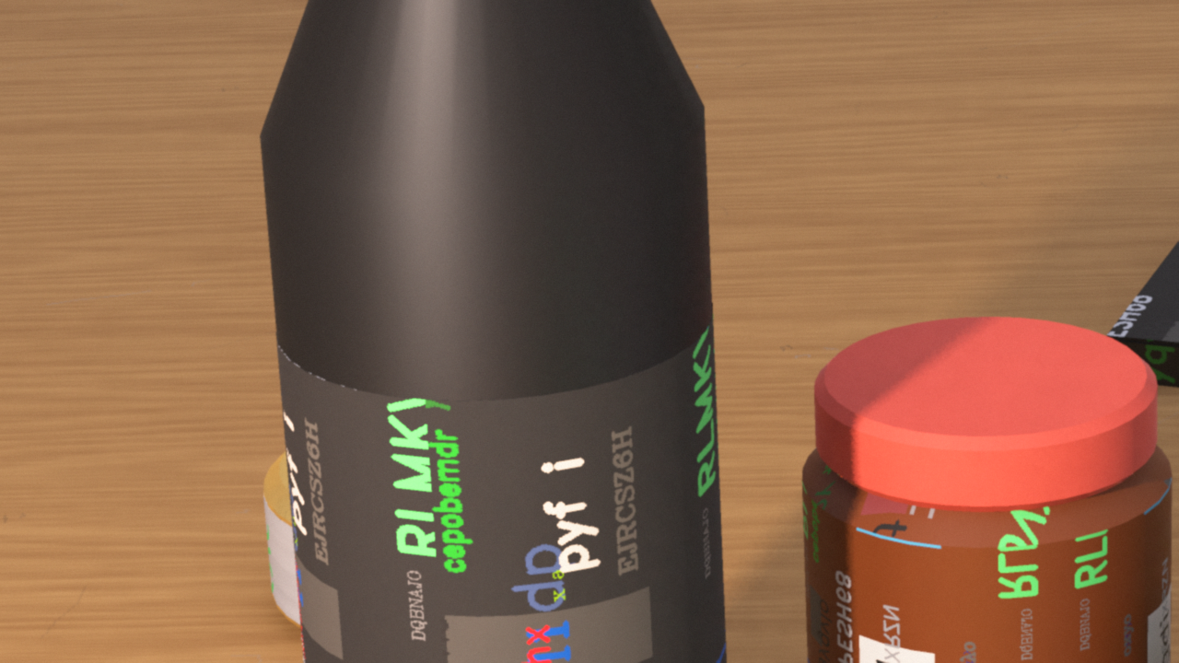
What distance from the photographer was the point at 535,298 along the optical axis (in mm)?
613

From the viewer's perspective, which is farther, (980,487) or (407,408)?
(980,487)

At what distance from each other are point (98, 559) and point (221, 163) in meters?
0.308

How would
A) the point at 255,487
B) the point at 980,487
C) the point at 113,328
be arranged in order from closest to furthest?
the point at 980,487 < the point at 255,487 < the point at 113,328

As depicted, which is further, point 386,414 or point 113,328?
point 113,328

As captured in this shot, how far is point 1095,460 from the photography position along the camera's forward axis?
688mm

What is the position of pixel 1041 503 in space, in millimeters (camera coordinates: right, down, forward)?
(83, 31, 686)

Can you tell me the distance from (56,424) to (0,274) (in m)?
0.126

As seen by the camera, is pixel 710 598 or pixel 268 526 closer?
pixel 710 598

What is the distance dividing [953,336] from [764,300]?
349 mm

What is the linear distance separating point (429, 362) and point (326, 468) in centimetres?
3.3

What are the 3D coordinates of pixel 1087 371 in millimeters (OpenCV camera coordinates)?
(94, 8, 710)

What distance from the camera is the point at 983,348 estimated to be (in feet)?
2.373

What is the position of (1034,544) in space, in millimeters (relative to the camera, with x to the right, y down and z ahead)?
(81, 39, 686)

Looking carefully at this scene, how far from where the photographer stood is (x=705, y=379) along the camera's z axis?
645 millimetres

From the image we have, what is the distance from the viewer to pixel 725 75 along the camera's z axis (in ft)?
4.207

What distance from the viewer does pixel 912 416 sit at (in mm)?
693

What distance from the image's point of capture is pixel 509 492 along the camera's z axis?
0.624 metres

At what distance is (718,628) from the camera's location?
66.4 cm

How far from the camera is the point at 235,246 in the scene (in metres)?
1.144

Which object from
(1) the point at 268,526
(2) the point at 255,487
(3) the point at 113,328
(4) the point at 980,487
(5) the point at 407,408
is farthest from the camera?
(3) the point at 113,328

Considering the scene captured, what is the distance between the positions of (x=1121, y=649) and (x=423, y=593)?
0.145 m

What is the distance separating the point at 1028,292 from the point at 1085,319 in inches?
1.08
